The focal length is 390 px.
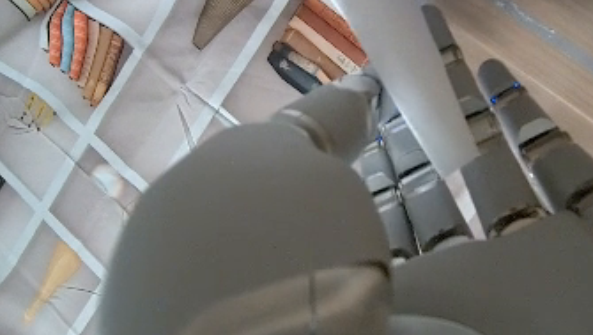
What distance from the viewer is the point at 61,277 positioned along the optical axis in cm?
71.7

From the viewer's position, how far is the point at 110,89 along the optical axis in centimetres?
67.3

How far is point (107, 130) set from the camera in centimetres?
67.7

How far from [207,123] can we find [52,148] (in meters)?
0.279

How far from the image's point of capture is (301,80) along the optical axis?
0.544 metres

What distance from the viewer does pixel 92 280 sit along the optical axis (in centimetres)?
69.1

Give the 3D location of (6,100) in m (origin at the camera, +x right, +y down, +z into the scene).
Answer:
(-0.458, -0.105, 0.757)

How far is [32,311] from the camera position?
0.741 metres

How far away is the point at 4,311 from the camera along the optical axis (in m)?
0.765

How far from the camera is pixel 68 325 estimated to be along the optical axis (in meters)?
0.712

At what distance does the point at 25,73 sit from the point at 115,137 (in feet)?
0.644

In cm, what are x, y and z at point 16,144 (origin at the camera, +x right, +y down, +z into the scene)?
(-43.6, -3.8, 75.0)

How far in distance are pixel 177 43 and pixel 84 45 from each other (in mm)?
165

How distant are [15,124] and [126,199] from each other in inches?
9.50

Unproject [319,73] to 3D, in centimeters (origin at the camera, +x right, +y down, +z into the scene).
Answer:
(3.5, -11.7, 53.3)

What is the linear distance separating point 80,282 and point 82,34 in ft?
1.152

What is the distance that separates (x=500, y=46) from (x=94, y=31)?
2.039 feet

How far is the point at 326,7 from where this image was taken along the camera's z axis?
0.527 metres
